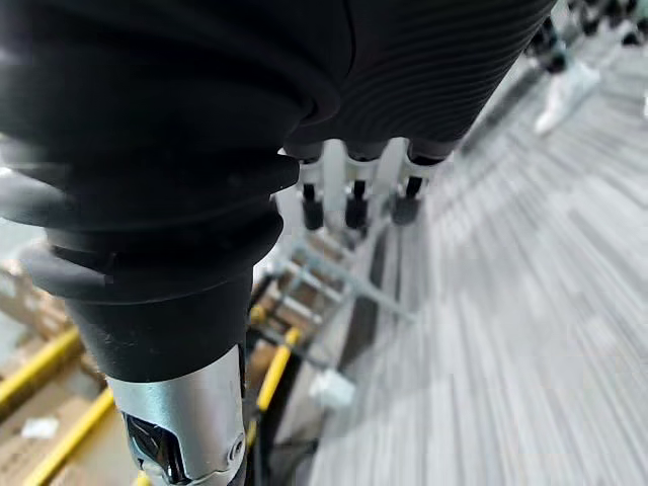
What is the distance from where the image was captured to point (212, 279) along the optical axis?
2.55 inches

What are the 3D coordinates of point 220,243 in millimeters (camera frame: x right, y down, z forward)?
(-21, -3, 65)

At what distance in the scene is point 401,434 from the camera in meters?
0.963

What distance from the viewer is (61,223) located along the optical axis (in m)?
0.051

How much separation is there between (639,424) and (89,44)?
29.85 inches

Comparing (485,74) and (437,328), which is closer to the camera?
(485,74)

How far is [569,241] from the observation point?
81.7cm

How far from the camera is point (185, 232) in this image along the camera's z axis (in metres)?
0.061

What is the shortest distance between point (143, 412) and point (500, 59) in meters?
0.118

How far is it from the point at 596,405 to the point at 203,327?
29.82 inches

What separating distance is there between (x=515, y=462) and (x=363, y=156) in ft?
2.582

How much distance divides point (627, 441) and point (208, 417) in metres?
0.705

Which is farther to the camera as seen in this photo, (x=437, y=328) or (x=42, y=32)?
(x=437, y=328)

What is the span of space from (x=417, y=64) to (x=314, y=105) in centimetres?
2.4

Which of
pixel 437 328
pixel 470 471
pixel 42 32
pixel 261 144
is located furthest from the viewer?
pixel 437 328

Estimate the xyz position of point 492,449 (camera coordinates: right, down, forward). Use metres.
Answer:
(0.397, 0.435, 0.686)

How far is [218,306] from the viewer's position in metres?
0.074

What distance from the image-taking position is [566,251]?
2.649 ft

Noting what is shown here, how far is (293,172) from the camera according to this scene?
0.073 metres

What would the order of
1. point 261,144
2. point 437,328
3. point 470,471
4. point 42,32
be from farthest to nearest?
point 437,328 > point 470,471 > point 261,144 > point 42,32

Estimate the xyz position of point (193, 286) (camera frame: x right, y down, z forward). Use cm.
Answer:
(-2.5, 0.6, 6.3)

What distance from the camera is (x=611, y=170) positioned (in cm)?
82.4

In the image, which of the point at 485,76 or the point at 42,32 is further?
the point at 485,76
